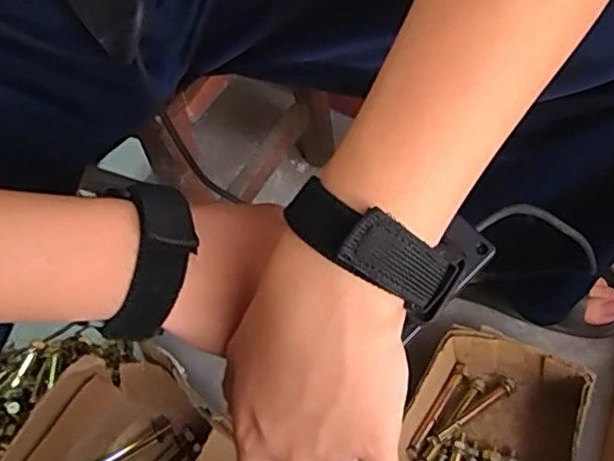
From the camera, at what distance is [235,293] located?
295mm

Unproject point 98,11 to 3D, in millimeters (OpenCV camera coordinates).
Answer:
(-108, -119, 369)

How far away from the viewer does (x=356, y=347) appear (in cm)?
22.0

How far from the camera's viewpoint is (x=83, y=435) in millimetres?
633

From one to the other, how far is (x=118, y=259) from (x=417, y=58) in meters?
0.15

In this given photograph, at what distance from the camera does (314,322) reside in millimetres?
220

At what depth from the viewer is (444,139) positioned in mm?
206

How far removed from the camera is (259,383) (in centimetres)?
25.3

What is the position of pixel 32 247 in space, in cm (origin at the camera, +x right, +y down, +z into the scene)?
(-10.2, 0.8, 25.9)

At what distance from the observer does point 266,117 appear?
906 mm

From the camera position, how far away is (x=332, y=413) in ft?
0.80

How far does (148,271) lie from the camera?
0.888 feet

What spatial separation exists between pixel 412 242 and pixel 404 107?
1.89 inches

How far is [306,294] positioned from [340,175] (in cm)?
4.5

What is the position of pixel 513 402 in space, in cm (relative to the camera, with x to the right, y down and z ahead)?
(21.3, 17.7, 57.2)
